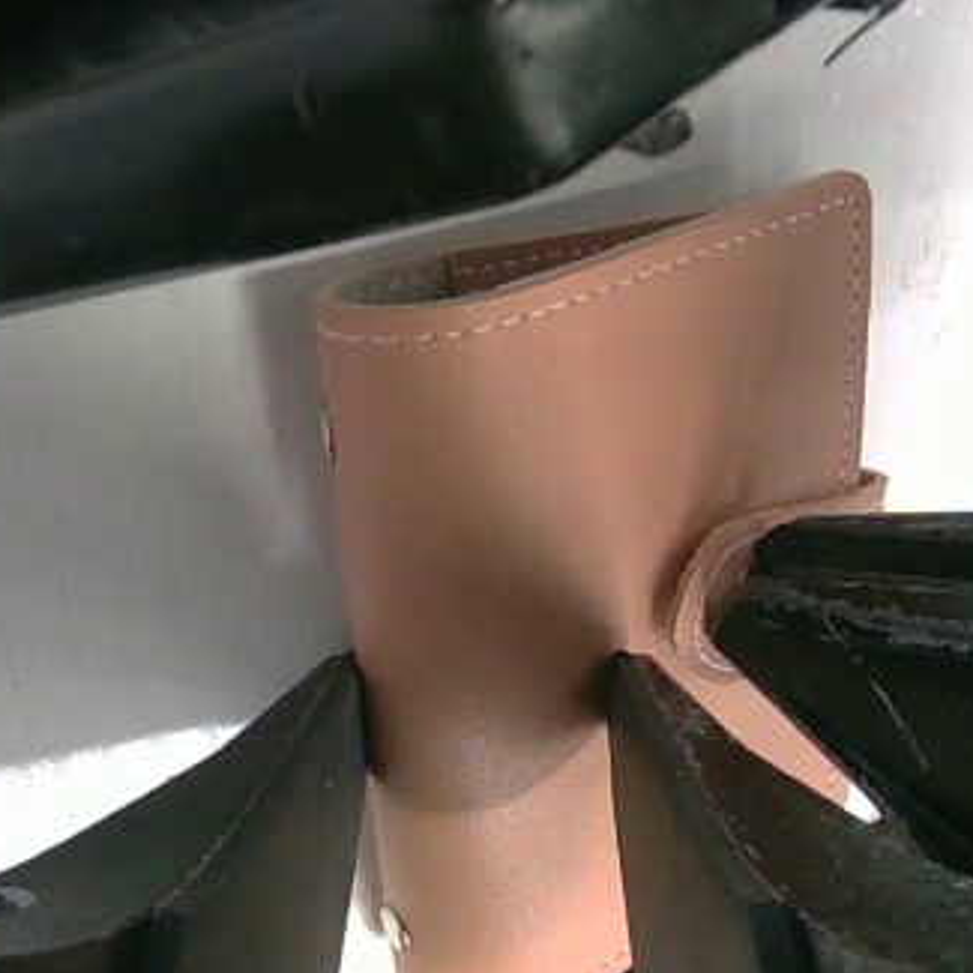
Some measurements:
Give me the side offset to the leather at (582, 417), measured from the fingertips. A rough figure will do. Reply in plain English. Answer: The lateral offset of the leather at (582, 417) from the gripper fingertips is 1cm to the right.
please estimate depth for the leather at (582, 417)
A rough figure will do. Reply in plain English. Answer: Looking through the camera, the leather at (582, 417) is about 13cm away.
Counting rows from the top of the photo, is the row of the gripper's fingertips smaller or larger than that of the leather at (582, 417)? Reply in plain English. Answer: The row number is larger for the gripper's fingertips.
